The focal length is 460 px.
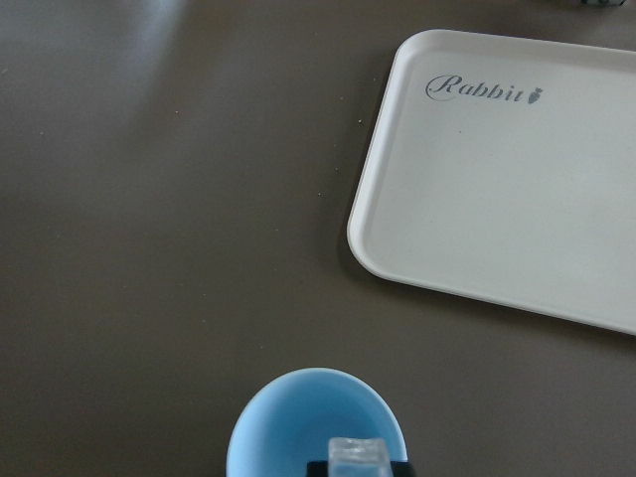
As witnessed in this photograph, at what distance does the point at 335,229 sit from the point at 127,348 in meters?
0.162

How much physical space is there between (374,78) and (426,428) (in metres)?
0.268

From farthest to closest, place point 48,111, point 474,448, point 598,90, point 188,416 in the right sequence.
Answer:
1. point 48,111
2. point 598,90
3. point 188,416
4. point 474,448

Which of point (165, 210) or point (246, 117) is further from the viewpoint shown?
point (246, 117)

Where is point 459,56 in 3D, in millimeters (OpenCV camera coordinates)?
(115, -149, 377)

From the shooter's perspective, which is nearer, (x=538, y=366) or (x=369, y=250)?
(x=538, y=366)

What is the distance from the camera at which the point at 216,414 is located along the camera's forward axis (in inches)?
11.20

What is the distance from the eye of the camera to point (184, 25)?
1.410 feet

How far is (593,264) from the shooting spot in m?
0.296

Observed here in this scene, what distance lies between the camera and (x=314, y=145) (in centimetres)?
35.9

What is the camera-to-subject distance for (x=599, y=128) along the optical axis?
33.6 cm

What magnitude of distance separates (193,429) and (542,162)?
29.7 cm

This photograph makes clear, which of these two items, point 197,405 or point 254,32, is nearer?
point 197,405

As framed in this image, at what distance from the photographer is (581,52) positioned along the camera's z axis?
359mm

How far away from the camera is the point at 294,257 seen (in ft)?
1.055

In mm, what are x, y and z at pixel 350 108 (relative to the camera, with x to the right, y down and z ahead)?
(25, -103, 369)

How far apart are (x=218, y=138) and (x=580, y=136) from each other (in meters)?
0.275

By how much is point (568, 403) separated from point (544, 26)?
299 mm

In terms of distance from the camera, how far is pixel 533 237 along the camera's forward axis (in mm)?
308

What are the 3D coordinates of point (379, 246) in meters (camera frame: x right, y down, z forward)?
(0.041, 0.007, 0.317)

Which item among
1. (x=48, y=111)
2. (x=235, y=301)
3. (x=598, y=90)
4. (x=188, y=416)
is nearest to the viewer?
(x=188, y=416)

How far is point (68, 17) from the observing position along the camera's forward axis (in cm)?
45.3

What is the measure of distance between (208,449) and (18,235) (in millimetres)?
224
